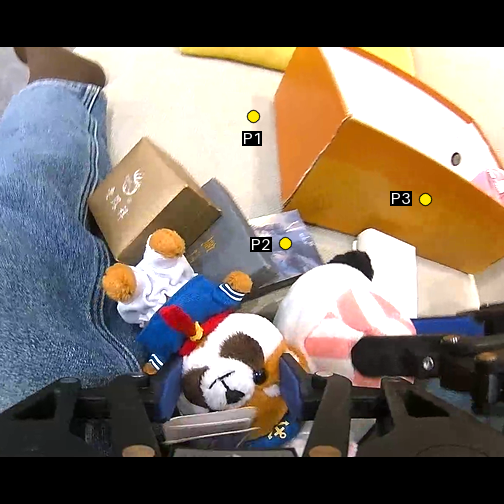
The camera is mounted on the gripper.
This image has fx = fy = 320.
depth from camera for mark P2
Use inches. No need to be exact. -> 10 inches
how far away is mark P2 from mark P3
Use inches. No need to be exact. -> 5 inches
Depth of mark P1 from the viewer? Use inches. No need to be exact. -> 13 inches
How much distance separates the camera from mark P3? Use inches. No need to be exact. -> 9 inches
